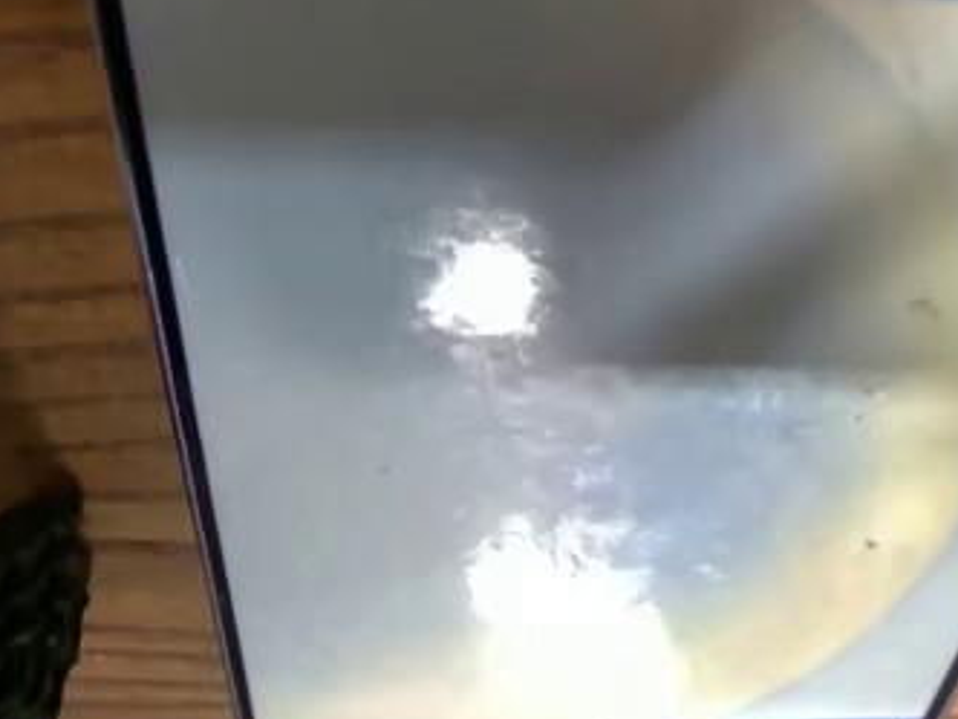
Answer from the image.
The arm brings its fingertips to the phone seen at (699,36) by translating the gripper 1.3 centimeters right, 5.5 centimeters up and 0.5 centimeters back.
